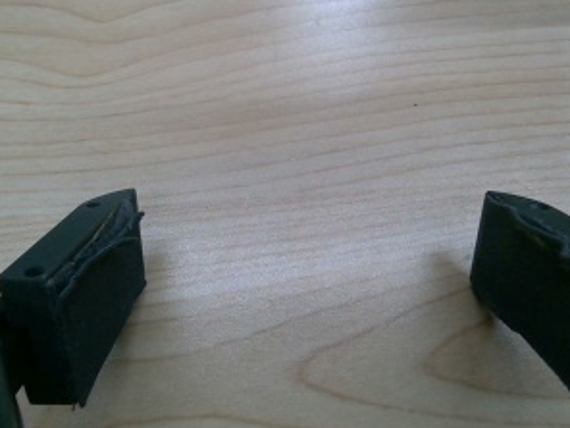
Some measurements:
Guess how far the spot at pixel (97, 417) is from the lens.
89 mm.
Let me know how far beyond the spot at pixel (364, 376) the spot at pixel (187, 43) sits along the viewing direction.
40 mm.
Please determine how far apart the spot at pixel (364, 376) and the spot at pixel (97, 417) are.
59 mm.
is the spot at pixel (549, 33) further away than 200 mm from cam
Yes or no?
No.
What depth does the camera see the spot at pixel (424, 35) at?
139 mm.
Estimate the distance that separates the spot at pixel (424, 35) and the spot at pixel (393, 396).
111 mm.
